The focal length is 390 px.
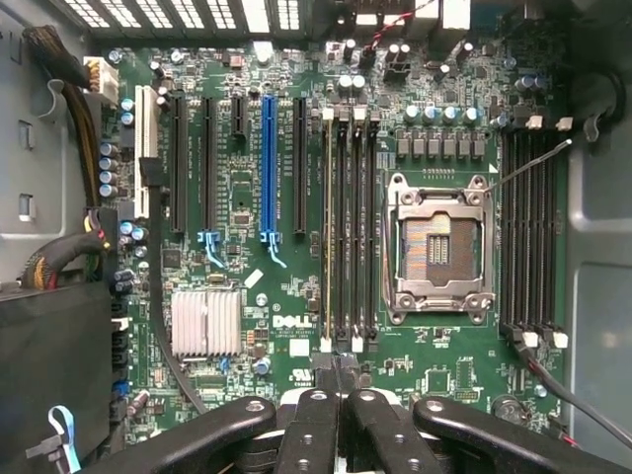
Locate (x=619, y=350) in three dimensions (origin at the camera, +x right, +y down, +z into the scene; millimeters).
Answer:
(184, 65, 232)

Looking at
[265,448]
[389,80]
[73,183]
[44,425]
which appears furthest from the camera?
[389,80]

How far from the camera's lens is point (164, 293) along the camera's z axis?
0.27m

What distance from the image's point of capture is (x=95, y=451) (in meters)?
0.24

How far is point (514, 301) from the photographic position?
272 millimetres

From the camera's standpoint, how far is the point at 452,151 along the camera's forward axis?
26.6cm

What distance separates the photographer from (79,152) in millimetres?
255

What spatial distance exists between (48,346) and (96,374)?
0.05m

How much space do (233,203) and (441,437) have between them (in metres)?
0.21

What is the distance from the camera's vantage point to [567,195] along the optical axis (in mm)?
275

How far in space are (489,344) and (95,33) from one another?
0.35 meters

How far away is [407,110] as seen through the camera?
26.4 cm

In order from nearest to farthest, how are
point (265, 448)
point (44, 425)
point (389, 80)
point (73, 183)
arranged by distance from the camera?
point (265, 448)
point (44, 425)
point (73, 183)
point (389, 80)

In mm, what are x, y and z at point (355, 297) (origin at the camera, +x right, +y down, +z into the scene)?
(28, 39, 270)

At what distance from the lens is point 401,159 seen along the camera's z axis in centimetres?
27.1

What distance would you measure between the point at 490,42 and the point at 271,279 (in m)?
0.23

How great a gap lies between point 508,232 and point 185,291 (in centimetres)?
22.9

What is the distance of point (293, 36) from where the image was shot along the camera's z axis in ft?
0.87

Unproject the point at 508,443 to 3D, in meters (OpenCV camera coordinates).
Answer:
(0.043, 0.045, 0.086)

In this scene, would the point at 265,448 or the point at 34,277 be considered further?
the point at 34,277

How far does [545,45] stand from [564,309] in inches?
7.41

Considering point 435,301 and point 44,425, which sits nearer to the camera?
point 44,425

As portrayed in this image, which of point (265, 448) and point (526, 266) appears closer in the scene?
point (265, 448)
